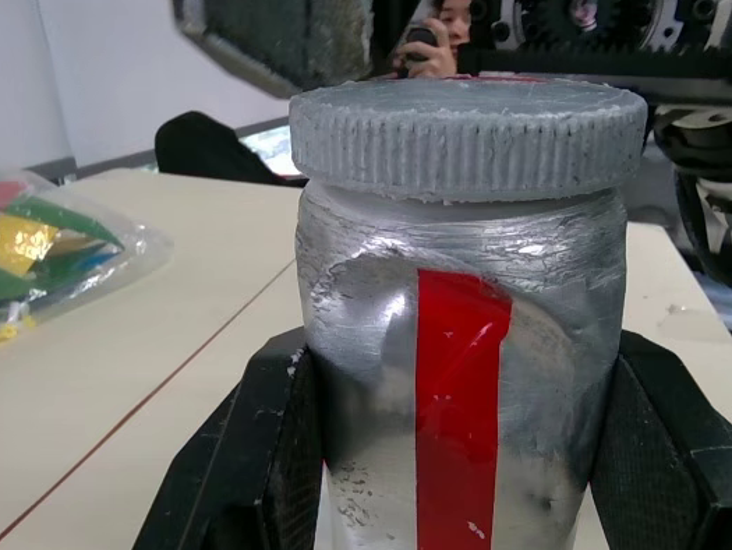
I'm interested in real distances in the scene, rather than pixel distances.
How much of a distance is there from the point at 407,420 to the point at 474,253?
2.5 centimetres

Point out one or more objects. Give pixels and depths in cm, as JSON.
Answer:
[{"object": "red stripe label", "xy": [460, 420], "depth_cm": 7.1}]

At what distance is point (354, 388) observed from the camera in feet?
0.250

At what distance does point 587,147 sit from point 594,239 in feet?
0.039

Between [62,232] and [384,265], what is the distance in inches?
16.07

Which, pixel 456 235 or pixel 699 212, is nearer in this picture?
pixel 456 235

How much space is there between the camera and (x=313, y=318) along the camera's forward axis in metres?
0.079

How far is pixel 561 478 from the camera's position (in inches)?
2.97

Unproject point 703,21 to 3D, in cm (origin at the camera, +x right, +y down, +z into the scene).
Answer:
(7.0, -5.2, 11.0)

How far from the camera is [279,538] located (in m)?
0.063

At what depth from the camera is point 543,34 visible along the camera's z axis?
11.8 centimetres

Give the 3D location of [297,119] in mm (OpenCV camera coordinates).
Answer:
(-9, -20, 71)

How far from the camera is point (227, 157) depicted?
839mm

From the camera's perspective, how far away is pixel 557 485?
0.248 feet

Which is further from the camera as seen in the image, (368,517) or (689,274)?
(689,274)

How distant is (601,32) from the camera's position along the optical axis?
4.56 inches

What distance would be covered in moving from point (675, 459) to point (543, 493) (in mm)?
21

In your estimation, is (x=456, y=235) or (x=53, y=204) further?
(x=53, y=204)
